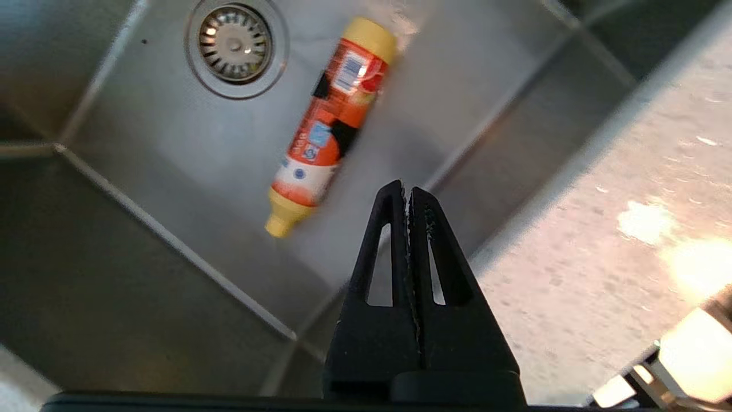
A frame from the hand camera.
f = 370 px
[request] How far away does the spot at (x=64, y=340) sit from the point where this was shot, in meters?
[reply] 0.288 m
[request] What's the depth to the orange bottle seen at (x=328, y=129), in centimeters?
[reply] 35.6 cm
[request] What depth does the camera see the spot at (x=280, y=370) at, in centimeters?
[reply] 40.9 cm
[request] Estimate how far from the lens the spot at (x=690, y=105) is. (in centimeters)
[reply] 17.7 cm
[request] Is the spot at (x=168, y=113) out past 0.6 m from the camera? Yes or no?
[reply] no
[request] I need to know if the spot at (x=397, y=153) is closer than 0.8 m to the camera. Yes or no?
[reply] yes
